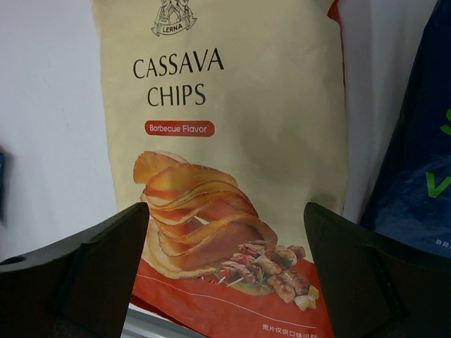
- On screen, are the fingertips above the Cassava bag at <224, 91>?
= no
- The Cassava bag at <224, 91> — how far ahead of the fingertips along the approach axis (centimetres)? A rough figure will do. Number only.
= 4
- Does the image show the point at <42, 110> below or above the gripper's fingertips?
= above
